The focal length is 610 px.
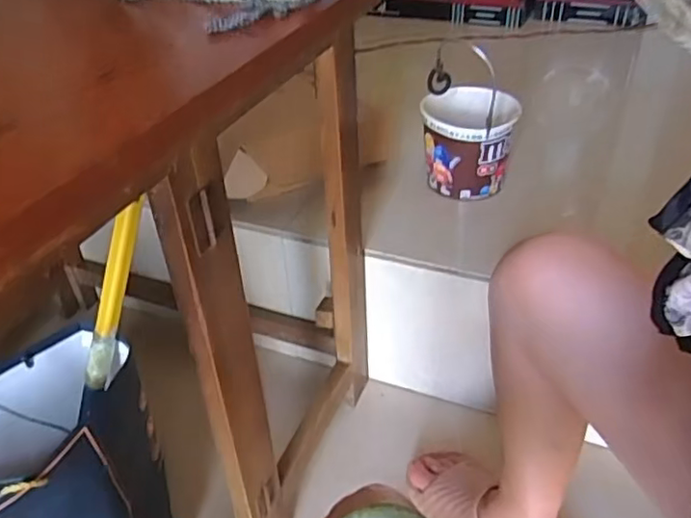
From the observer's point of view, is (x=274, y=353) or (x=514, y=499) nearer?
(x=514, y=499)

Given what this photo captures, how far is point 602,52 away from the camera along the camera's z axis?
60.60 inches

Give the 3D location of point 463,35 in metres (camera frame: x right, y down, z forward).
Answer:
(0.295, -0.563, 1.512)

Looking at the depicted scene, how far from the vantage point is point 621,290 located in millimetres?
497

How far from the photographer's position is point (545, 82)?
5.246 feet

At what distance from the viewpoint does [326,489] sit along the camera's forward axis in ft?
2.798

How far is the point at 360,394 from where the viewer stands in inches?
37.12

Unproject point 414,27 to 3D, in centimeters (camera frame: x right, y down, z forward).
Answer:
(16.7, -55.9, 145.0)

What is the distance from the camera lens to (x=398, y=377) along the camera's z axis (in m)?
0.944

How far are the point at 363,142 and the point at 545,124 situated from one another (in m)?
0.947

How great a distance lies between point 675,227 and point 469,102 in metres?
0.696

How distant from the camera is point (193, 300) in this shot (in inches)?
18.68

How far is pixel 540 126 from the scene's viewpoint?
167.6cm

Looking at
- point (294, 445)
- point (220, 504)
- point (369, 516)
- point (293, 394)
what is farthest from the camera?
point (293, 394)

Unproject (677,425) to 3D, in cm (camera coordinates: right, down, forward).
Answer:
(25.3, 12.7, 46.6)

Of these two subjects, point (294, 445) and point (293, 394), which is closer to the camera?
point (294, 445)

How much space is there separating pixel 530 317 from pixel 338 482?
1.498 ft

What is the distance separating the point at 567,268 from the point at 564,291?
0.071 feet

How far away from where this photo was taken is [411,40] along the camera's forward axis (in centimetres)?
147.7

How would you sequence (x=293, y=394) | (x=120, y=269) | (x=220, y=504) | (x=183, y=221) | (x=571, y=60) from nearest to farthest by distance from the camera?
1. (x=183, y=221)
2. (x=120, y=269)
3. (x=220, y=504)
4. (x=293, y=394)
5. (x=571, y=60)

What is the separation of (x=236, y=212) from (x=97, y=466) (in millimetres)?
416

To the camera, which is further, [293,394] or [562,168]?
[562,168]

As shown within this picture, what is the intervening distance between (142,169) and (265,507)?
470mm
